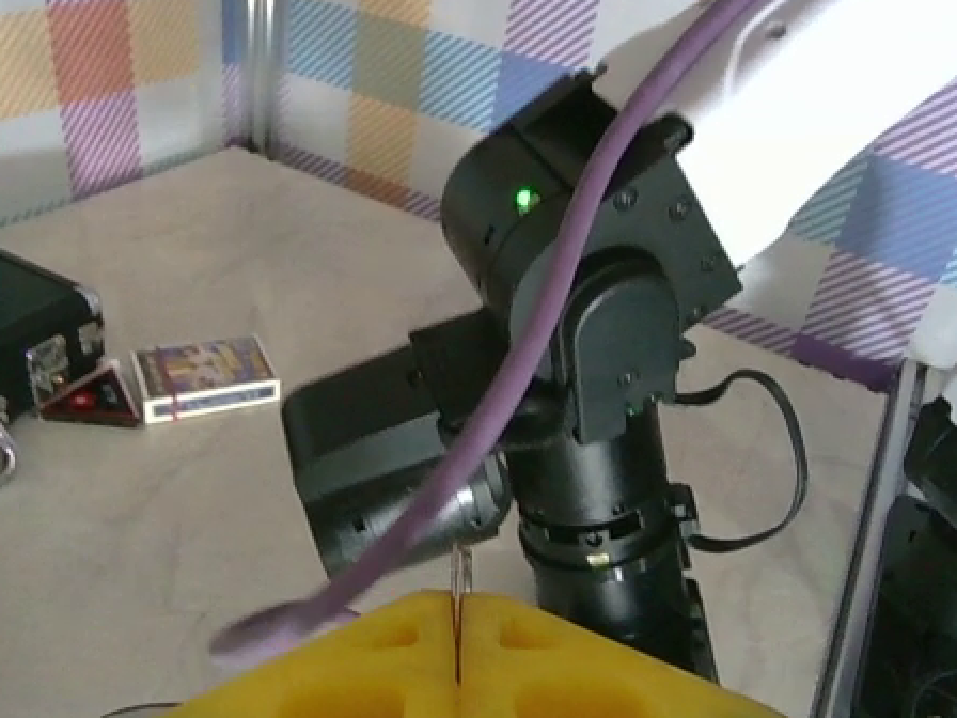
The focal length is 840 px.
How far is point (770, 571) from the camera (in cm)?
50.2
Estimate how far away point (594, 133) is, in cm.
23.7
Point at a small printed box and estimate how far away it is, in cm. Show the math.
Location: (204, 377)
Opposite edges: (140, 388), (270, 364)
Span in pixels = √((270 − 140)² + (388 − 364)²) = 132 px
Real span ≈ 8.6 cm
Distance = focal length × real span ÷ span in pixels = 840 × 8.6 ÷ 132 = 54.7 cm
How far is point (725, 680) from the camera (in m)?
0.432
